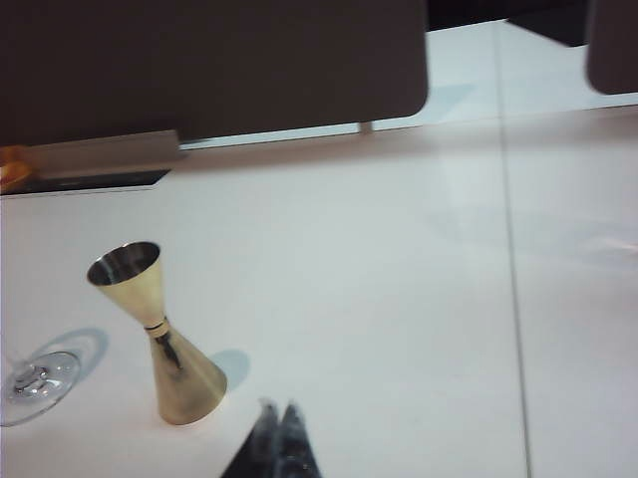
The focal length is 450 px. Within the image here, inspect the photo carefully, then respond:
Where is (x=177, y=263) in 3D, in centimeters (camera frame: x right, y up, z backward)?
(-16.4, -2.9, -50.6)

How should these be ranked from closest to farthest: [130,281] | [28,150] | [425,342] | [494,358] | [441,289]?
[130,281], [494,358], [425,342], [441,289], [28,150]

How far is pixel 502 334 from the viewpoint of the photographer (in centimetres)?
33.1

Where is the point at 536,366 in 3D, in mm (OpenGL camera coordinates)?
(141, -86, -302)

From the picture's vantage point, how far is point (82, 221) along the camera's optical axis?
0.659m

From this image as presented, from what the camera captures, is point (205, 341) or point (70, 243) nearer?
point (205, 341)

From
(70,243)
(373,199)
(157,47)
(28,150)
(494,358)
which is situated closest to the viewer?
(494,358)

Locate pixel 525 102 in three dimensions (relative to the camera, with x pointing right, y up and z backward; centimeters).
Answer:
(30.5, 20.6, -69.2)

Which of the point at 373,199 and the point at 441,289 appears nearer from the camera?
the point at 441,289

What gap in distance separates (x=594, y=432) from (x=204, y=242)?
417 mm

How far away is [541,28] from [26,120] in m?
1.076

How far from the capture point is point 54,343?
1.410 feet

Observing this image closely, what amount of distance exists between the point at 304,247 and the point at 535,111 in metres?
0.419

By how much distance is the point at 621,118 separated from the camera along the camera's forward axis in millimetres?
583

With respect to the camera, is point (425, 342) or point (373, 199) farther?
point (373, 199)

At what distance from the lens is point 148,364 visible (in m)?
0.380

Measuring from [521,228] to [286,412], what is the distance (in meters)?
0.276

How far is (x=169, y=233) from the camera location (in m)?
0.572

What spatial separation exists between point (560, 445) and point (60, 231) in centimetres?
65.3

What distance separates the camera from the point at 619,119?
581mm

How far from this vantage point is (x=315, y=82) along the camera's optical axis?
673mm

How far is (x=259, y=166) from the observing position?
0.699m

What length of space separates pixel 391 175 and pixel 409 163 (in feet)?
0.118
